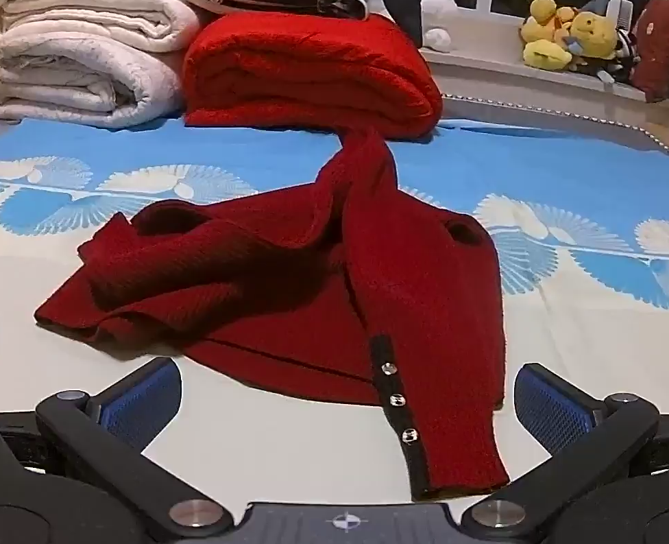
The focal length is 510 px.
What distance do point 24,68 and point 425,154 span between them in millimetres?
1010

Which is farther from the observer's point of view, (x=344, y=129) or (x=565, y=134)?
(x=565, y=134)

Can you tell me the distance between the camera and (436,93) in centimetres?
109.5

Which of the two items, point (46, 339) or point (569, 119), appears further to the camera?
point (569, 119)

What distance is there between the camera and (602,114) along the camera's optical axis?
4.993 ft

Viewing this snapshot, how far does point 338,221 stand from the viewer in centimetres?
59.0

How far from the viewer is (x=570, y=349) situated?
0.507m

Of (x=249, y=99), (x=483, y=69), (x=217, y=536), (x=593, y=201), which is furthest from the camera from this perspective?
(x=483, y=69)

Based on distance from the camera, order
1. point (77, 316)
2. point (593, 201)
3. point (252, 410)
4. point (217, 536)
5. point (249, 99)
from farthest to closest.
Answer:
point (249, 99), point (593, 201), point (77, 316), point (252, 410), point (217, 536)

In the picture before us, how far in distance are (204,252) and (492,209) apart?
518 millimetres

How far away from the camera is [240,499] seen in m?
0.336

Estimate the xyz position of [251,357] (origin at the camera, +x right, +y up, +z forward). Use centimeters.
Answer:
(-7.6, -7.8, 46.1)

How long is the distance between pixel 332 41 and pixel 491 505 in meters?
1.061

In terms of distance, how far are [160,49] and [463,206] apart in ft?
2.571

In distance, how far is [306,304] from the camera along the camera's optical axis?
1.693ft

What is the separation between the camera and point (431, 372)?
1.433 ft

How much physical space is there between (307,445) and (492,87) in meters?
1.445

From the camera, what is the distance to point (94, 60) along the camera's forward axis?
3.293ft

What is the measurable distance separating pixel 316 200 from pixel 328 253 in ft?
0.257

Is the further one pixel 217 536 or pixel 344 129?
pixel 344 129

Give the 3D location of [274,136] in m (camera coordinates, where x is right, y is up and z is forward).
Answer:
(-0.131, 0.291, 1.085)

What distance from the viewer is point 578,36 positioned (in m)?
1.485

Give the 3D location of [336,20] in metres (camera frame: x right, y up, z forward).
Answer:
(0.001, 0.566, 1.069)
